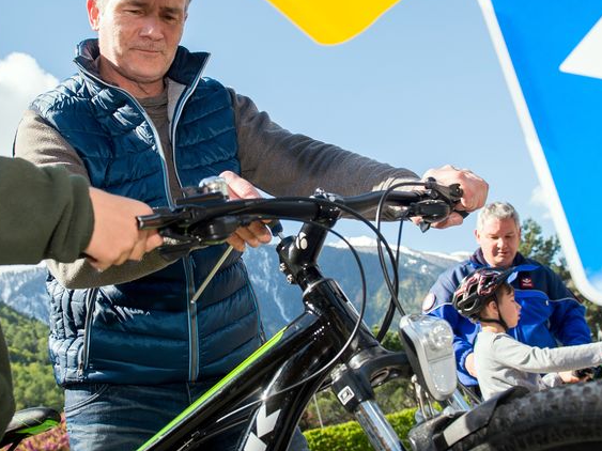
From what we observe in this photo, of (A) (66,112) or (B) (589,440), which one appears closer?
(B) (589,440)

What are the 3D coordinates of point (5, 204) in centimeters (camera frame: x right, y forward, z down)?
(-52, 120, -4)

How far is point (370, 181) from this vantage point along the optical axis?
2169 millimetres

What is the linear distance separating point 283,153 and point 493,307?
2.25m

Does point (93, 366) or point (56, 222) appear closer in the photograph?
point (56, 222)

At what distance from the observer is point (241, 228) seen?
5.18 ft

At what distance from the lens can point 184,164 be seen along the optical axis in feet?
7.67

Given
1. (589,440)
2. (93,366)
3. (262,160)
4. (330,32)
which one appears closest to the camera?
(589,440)

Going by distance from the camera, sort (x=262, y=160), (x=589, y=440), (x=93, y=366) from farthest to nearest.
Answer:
(x=262, y=160) > (x=93, y=366) > (x=589, y=440)

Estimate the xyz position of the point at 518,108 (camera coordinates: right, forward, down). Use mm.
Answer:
(439, 1365, -238)

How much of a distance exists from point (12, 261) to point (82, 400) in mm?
1094

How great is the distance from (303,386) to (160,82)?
141 cm

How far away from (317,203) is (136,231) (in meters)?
0.44

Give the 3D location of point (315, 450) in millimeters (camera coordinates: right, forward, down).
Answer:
(563, 26654, 8547)

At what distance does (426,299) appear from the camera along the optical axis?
15.8 feet

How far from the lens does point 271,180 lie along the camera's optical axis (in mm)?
2585

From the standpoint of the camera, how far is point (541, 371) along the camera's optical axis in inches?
156

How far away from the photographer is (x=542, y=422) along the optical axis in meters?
1.24

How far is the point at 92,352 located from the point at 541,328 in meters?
3.18

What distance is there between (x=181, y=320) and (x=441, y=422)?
1.01 metres

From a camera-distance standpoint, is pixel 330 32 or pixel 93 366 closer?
pixel 93 366

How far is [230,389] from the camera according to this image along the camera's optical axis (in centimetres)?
174

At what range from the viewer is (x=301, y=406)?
1.64m
